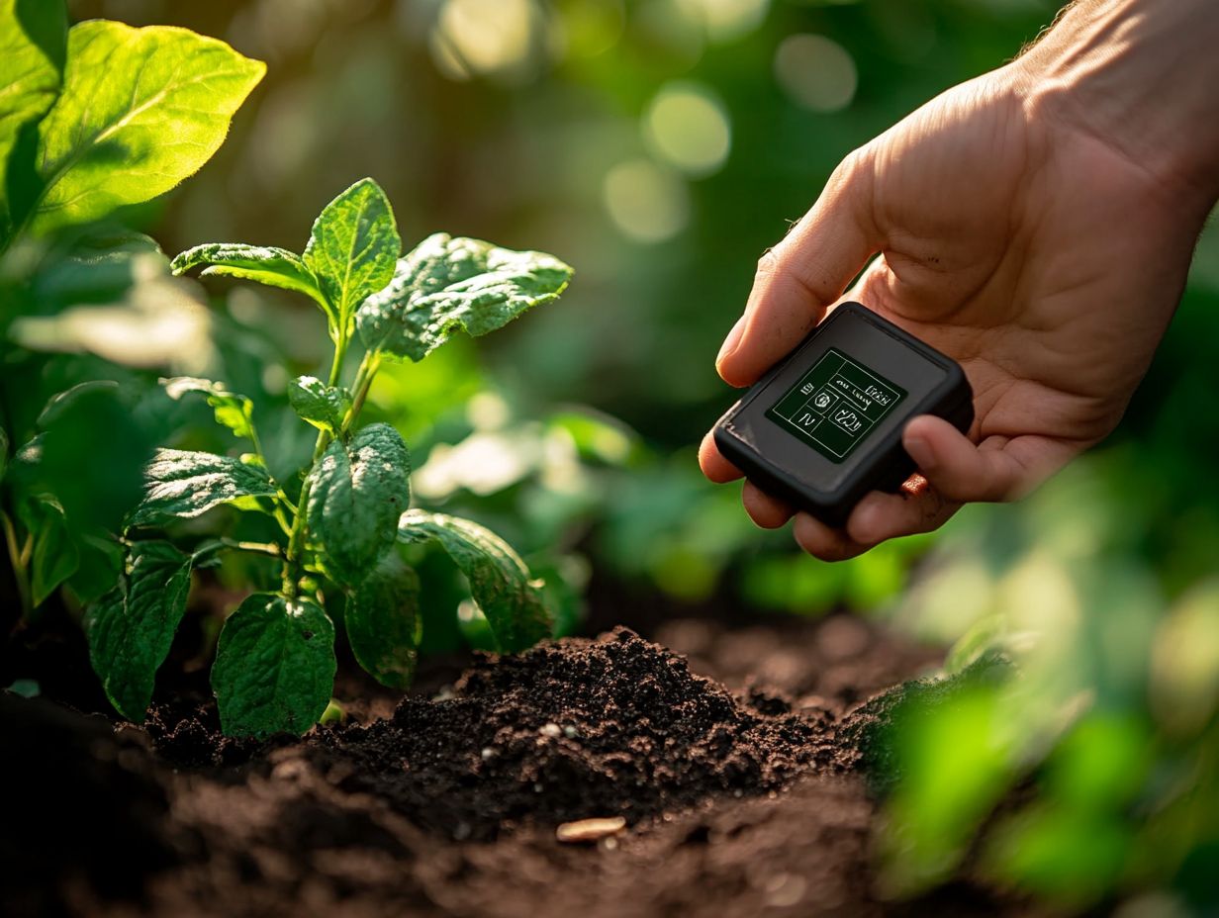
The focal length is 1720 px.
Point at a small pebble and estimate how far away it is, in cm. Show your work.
Location: (592, 829)
Opposite edges: (555, 834), (625, 825)
Apparent size = √((625 - 555)² + (834 - 825)²) = 71 px
Physical size ≈ 1.8 cm
Depth = focal length × physical size / apparent size = 1720 × 1.8 / 71 = 43.6 cm
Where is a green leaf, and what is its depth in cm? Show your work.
Location: (133, 117)
Opposite edges: (33, 225), (221, 42)
Apparent size = √((221 - 33)² + (225 - 42)²) = 262 px
Physical size ≈ 7.5 cm
Depth = focal length × physical size / apparent size = 1720 × 7.5 / 262 = 49.2 cm
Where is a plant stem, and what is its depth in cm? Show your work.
Location: (317, 454)
Opposite edges: (283, 591), (366, 351)
Apparent size = √((366 - 283)² + (591 - 351)²) = 254 px
Physical size ≈ 7.3 cm
Depth = focal length × physical size / apparent size = 1720 × 7.3 / 254 = 49.4 cm
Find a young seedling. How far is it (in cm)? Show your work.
Location: (334, 482)
Opposite edges: (222, 725), (441, 233)
Apparent size = √((441 - 222)² + (725 - 233)²) = 539 px
Physical size ≈ 15.0 cm
Depth = focal length × physical size / apparent size = 1720 × 15.0 / 539 = 47.9 cm
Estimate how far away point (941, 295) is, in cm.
60.0
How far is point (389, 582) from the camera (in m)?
0.496
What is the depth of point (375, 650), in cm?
48.9
